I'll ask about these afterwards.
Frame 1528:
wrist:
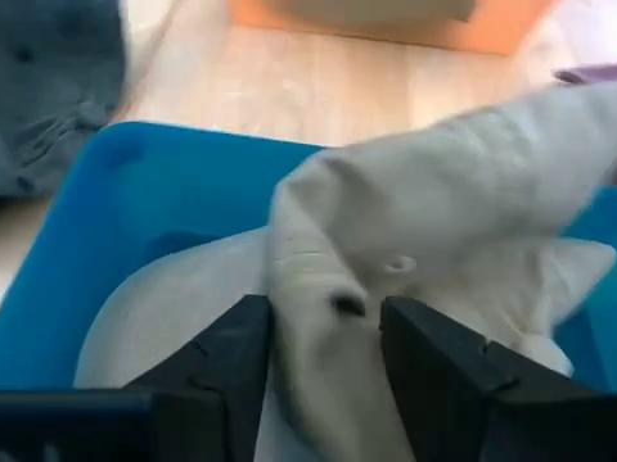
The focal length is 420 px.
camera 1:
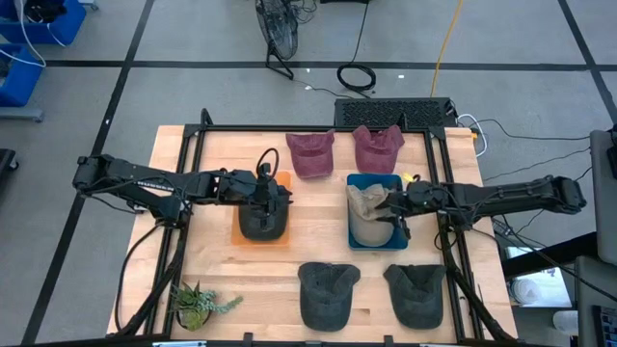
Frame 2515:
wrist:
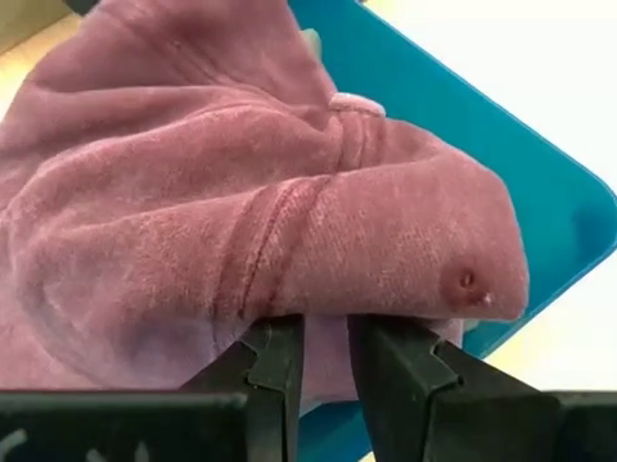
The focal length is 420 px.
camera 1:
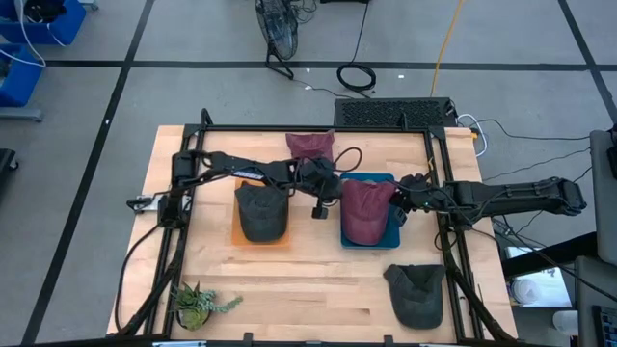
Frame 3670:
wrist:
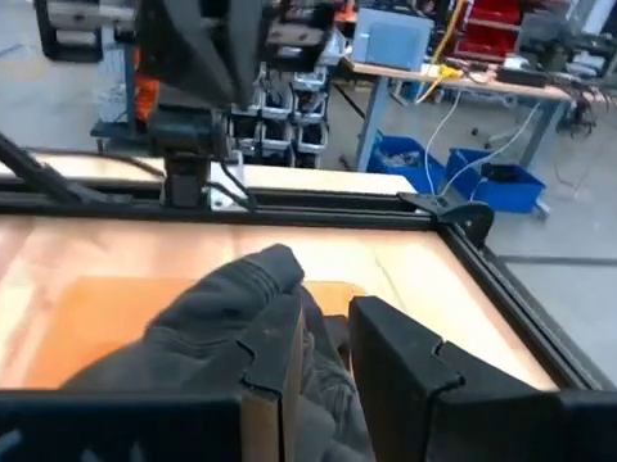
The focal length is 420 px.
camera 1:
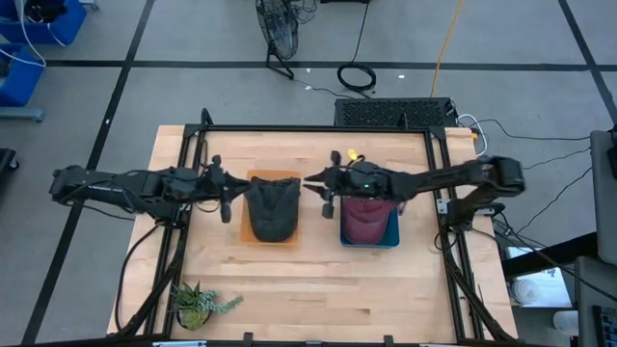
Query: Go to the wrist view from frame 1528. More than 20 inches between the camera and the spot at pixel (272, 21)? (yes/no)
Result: no
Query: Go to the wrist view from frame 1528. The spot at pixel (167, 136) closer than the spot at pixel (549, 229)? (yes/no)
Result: no
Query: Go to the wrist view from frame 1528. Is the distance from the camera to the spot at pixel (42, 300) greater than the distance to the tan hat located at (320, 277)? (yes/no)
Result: yes
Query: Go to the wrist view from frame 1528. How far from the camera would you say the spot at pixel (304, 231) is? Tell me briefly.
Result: 4.2 inches, roughly.
